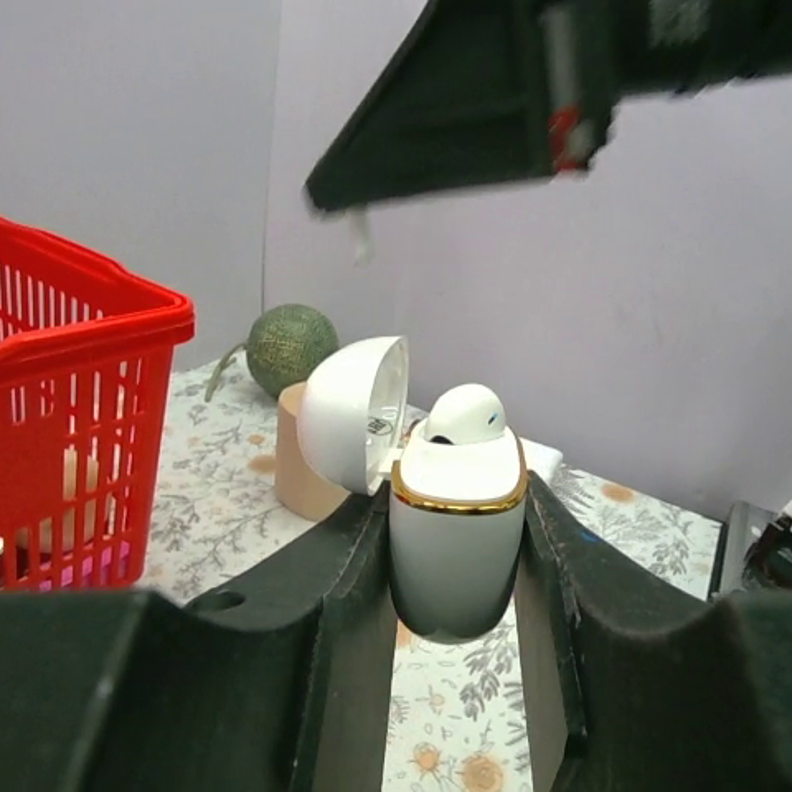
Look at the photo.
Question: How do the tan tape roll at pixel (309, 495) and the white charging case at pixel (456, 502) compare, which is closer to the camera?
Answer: white charging case

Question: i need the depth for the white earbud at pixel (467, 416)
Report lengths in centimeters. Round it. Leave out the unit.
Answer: 13

